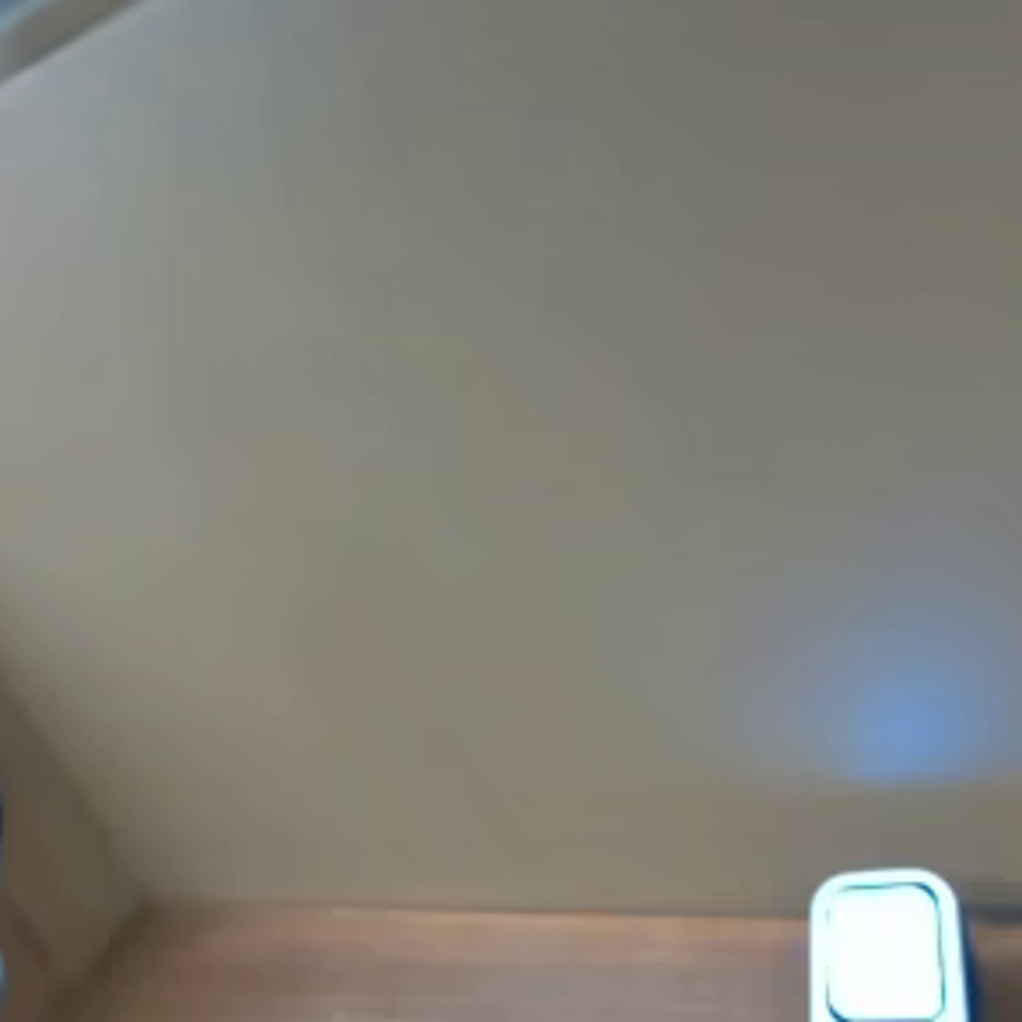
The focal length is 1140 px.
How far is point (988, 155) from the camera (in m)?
0.54
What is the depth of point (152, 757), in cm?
105.9
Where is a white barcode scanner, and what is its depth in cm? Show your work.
Pixel: (887, 939)
Edges: (810, 945), (964, 945)
Size in pixels = 964 - 810 = 154 px
Actual size: about 9.1 cm
Distance from the camera = focal length * actual size / size in pixels = 1140 * 9.1 / 154 = 67.4 cm
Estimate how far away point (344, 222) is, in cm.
70.2
